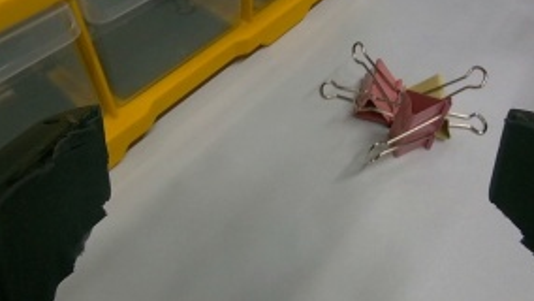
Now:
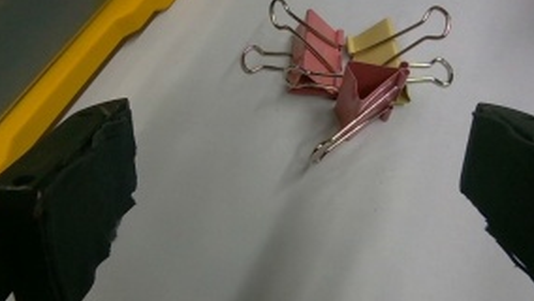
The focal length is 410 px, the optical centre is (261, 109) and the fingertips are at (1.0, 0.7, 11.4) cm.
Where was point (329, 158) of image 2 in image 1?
[380, 165]
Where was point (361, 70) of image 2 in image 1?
[415, 98]
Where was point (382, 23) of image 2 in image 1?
[434, 77]
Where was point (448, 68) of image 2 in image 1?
[483, 121]
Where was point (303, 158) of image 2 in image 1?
[360, 161]
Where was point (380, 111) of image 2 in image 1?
[426, 137]
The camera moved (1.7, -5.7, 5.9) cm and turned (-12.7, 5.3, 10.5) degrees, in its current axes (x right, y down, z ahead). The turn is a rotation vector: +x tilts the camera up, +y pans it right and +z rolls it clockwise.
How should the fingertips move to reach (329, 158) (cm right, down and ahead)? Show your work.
Same point in image 1: (380, 165)
Lens distortion: small
Corrected for the turn = (380, 165) rotated by (12.7, -5.3, -10.5) degrees = (340, 55)
Parallax in y = 55 - 158 = -103 px
Pixels from centre = 55 - 109 = -54 px
Depth = (focal length · move down - pixels from centre · move ahead) / parallax = (410 · (-5.7) - (-54) · 5.9) / (-103) = (-2337 - (-318.6)) / (-103) = -2018.4 / (-103) = 19.6 cm
Right of the camera = (x - centre x) · depth / focal length = (329 - 261) · 19.6 / 410 = 3.3 cm
Down from the camera = (y - centre y) · depth / focal length = (158 - 109) · 19.6 / 410 = 2.3 cm
Offset = (right, down, depth) - fingertips = (3.3, 2.3, 19.6) - (1.0, 0.7, 11.4) = (2.3, 1.6, 8.2) cm
Would closing now pinch that exact spot? no
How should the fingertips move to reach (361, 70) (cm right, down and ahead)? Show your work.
Same point in image 1: (415, 98)
Lens distortion: small
Corrected for the turn = (415, 98) rotated by (12.7, -5.3, -10.5) degrees = (365, -18)
Parallax in y = -18 - 70 = -88 px
Pixels from centre = -18 - 109 = -127 px
Depth = (focal length · move down - pixels from centre · move ahead) / parallax = (410 · (-5.7) - (-127) · 5.9) / (-88) = (-2337 - (-749.3)) / (-88) = -1587.7 / (-88) = 18.0 cm
Right of the camera = (x - centre x) · depth / focal length = (361 - 261) · 18.0 / 410 = 4.4 cm
Down from the camera = (y - centre y) · depth / focal length = (70 - 109) · 18.0 / 410 = -1.7 cm
Offset = (right, down, depth) - fingertips = (4.4, -1.7, 18.0) - (1.0, 0.7, 11.4) = (3.4, -2.4, 6.6) cm
Would closing now pinch that exact spot? no
